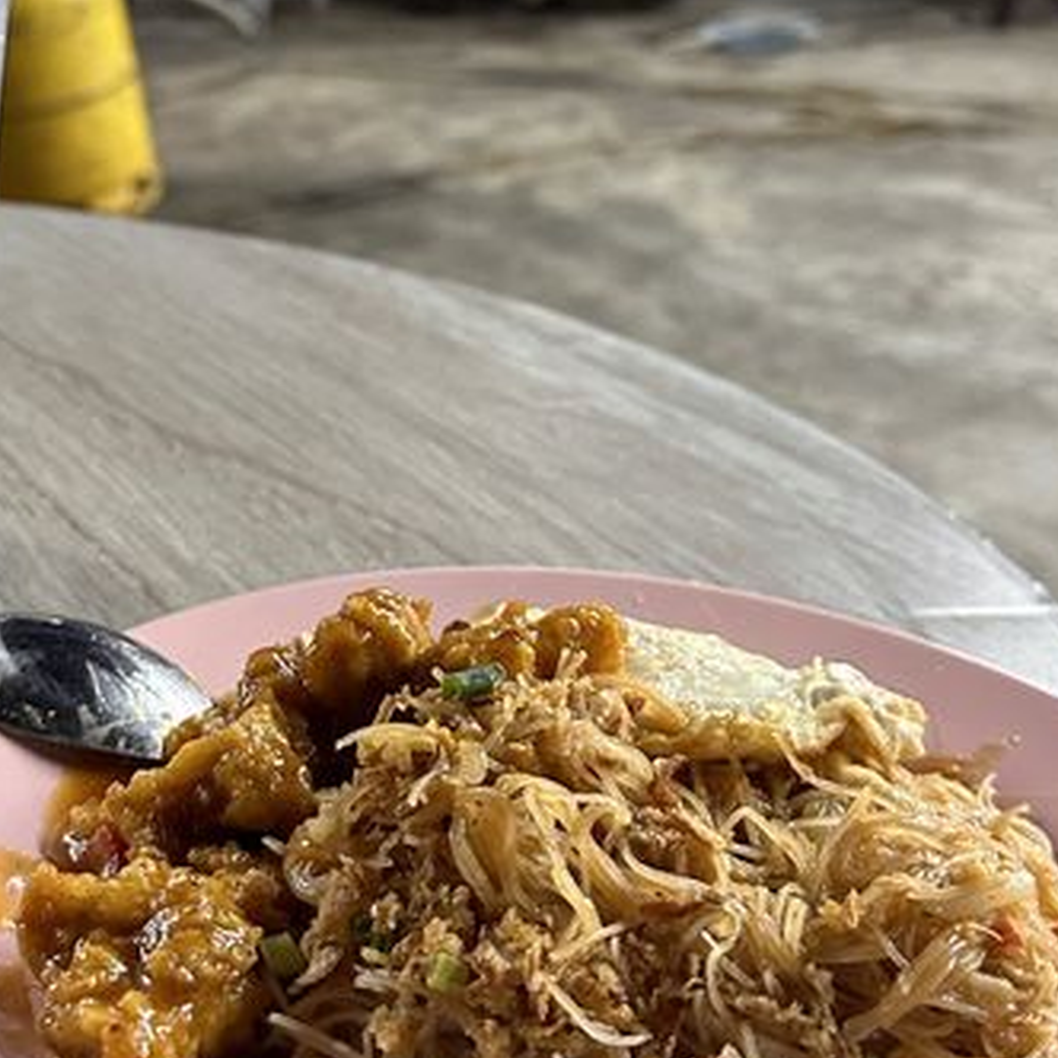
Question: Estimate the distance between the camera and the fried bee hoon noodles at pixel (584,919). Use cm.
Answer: approximately 46.1 cm

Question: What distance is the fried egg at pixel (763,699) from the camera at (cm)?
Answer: approximately 50.4 cm

